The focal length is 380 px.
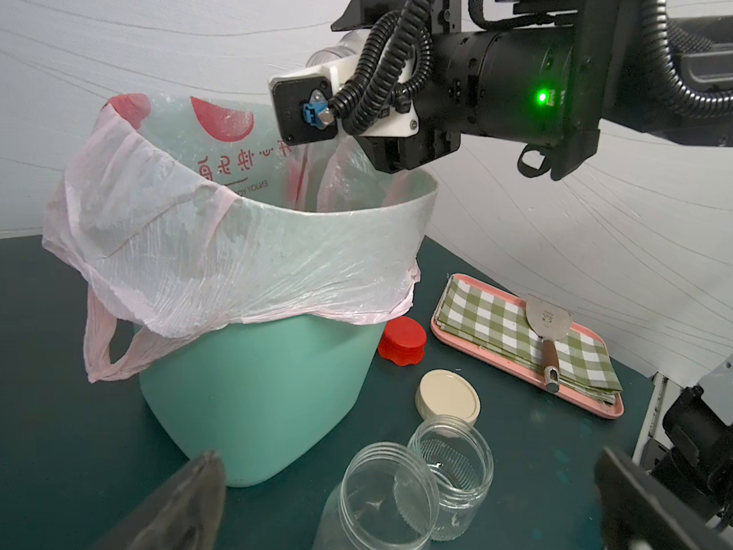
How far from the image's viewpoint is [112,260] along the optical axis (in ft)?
0.775

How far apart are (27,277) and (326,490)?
432 millimetres

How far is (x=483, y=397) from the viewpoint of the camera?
50.2 cm

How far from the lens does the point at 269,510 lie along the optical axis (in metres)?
0.339

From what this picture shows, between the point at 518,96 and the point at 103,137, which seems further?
the point at 103,137

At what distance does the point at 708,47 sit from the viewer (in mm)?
153

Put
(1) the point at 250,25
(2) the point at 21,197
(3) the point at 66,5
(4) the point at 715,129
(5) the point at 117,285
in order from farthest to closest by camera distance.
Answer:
(1) the point at 250,25 → (2) the point at 21,197 → (3) the point at 66,5 → (5) the point at 117,285 → (4) the point at 715,129

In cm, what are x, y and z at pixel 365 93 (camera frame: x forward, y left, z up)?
(18.1, -0.1, 8.2)

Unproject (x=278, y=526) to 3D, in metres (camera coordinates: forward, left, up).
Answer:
(0.331, 0.070, -0.194)

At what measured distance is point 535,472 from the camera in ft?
1.394

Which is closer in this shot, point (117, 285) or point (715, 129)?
point (715, 129)

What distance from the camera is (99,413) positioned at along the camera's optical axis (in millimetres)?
379

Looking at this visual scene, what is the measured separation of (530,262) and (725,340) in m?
0.348

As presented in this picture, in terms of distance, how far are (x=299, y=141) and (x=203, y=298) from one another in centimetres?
9.8

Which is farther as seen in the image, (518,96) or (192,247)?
(192,247)

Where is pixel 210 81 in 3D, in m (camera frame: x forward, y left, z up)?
(0.611, 0.238, 0.283)

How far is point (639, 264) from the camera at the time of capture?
0.636m

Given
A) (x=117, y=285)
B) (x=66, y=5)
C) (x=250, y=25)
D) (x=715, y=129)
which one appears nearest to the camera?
(x=715, y=129)

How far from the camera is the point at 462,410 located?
0.451m

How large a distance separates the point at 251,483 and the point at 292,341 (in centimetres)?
16.0

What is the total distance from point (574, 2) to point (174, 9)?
21.78 inches

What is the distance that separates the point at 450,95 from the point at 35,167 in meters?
0.578

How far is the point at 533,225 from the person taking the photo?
76.1 cm
